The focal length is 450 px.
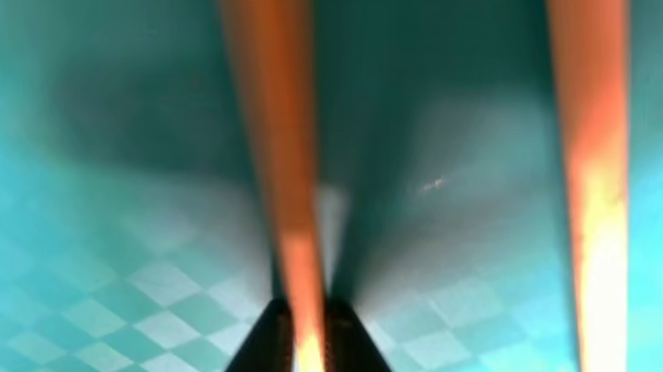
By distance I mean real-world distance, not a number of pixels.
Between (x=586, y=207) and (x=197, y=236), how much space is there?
70mm

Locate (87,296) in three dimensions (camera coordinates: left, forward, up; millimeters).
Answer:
(56, 100, -25)

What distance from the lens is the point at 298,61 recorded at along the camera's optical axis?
64 mm

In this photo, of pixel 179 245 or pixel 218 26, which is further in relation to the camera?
pixel 179 245

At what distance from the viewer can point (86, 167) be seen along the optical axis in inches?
3.07

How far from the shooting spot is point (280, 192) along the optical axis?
3.11 inches

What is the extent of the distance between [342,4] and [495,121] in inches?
1.14

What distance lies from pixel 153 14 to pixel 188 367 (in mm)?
90

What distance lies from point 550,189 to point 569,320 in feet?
0.117

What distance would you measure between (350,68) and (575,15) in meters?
0.030

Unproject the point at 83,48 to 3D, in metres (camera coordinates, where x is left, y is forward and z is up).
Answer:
(0.037, 0.065, 0.021)

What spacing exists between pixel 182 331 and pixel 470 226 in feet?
0.231

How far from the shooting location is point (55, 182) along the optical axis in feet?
0.264

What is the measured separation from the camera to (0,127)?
0.074 meters

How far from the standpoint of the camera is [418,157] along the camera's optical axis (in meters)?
0.073

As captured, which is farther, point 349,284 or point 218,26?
point 349,284

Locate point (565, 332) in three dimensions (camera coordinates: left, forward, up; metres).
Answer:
(-0.049, 0.097, -0.031)

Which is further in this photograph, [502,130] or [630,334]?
[630,334]

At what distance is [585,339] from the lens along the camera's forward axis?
0.098 metres

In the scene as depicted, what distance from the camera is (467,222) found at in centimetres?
8.1

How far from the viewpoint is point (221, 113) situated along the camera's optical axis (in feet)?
0.231
